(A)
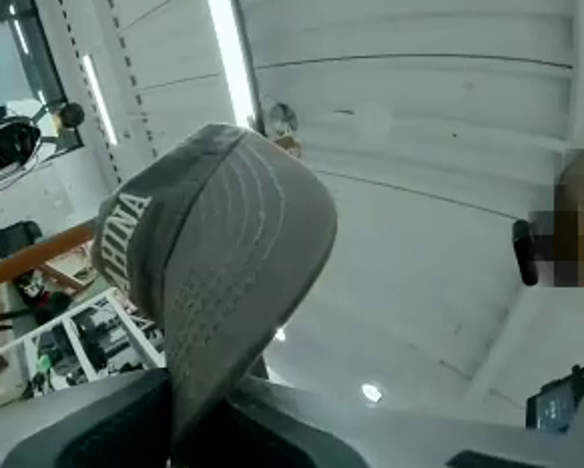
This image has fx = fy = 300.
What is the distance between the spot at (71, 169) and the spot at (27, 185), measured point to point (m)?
0.92
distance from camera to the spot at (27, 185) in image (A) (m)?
3.45
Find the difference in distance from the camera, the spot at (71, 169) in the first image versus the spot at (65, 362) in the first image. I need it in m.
2.42
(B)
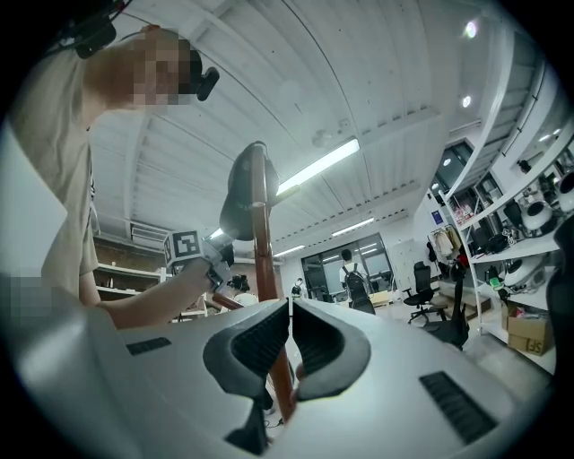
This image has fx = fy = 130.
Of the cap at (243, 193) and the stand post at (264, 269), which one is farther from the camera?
cap
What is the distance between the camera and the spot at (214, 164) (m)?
1.51
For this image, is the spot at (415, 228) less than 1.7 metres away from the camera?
no
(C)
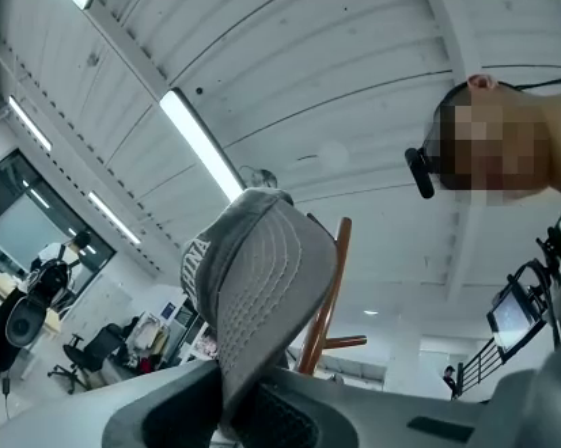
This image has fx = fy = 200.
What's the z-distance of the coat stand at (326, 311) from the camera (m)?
0.33
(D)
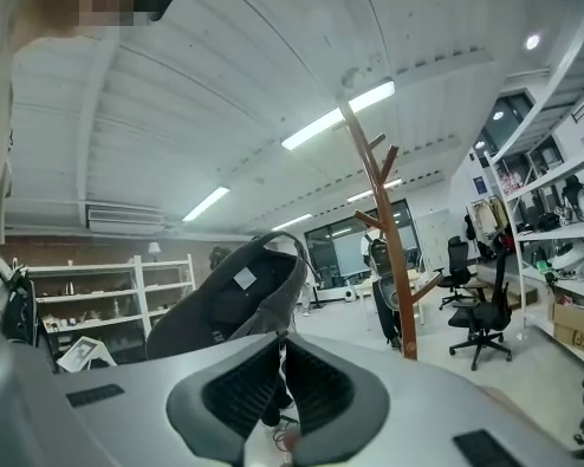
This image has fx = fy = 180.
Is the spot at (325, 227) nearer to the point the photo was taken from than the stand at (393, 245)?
no
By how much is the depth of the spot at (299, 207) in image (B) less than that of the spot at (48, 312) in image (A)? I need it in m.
1.09
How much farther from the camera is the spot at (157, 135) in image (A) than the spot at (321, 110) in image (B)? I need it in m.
2.19
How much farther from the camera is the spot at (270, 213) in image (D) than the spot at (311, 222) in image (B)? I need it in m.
1.04
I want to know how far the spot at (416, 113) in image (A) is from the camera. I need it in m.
1.61
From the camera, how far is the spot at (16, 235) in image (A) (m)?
2.53
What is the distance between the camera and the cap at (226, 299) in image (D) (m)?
0.27
